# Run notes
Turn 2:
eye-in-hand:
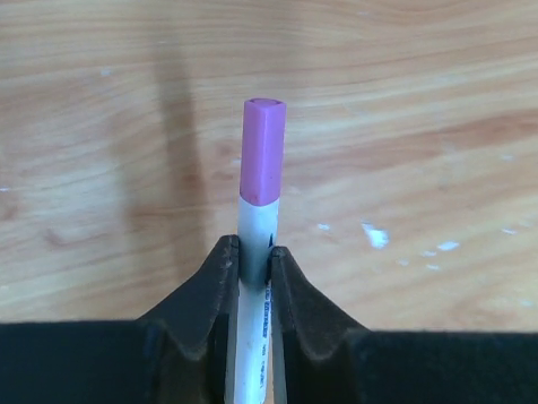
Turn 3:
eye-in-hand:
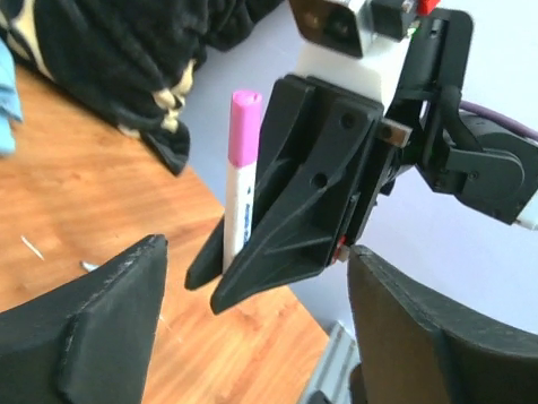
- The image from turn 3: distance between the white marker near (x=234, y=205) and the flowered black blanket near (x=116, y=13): 17.3 inches
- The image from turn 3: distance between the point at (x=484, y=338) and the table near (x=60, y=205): 18.1 inches
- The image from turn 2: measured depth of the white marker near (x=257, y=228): 5.4 inches
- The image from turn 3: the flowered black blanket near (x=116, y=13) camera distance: 20.8 inches
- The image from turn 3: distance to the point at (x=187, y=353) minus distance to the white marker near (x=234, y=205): 10.0 inches
